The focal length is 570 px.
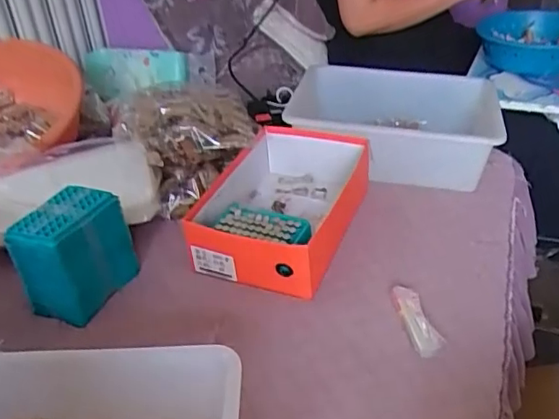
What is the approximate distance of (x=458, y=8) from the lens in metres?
1.31

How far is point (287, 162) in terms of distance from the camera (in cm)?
98.9

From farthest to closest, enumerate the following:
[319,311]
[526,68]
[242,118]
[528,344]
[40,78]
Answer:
[526,68]
[40,78]
[242,118]
[528,344]
[319,311]

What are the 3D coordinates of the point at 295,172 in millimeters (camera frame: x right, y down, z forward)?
(29, -66, 1004)

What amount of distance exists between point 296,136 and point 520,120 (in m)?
0.49

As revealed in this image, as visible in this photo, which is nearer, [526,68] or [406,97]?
[406,97]

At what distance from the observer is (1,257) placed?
87.2cm

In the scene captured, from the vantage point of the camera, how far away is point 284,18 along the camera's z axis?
1.27m

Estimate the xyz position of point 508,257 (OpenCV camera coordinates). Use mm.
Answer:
(355, 74, 880)

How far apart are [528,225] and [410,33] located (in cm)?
52.0

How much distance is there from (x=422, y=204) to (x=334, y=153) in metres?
0.17

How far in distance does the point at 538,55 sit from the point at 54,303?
3.548ft

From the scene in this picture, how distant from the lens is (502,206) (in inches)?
38.66

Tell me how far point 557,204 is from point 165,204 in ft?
2.61

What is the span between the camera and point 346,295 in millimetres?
762

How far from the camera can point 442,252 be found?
85.0cm

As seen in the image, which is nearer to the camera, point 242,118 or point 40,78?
point 242,118

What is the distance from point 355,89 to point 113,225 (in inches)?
22.41

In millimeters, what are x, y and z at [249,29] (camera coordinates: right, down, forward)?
(-67, -403, 1272)

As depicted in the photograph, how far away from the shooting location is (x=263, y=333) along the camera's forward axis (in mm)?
715

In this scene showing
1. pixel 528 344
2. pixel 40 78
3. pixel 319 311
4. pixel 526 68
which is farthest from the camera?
pixel 526 68

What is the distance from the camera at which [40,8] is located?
4.141 ft

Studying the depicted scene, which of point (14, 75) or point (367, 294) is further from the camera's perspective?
point (14, 75)
